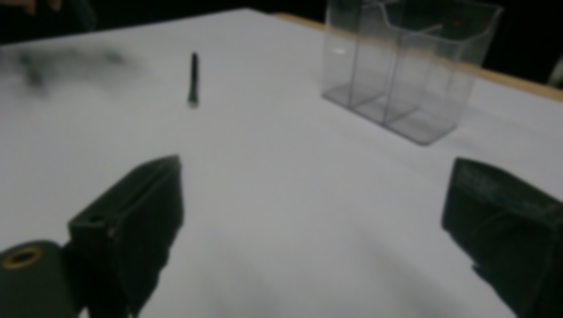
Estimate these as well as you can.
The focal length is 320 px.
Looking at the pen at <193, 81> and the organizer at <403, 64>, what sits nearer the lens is the organizer.
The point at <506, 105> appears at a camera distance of 32.9 cm.
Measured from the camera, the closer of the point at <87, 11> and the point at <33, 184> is the point at <33, 184>.
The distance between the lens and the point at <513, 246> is 6.8 cm.
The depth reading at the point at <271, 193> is 22.0 cm.
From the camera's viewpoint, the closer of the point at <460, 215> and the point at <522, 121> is the point at <460, 215>.
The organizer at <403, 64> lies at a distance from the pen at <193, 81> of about 21.9 cm.
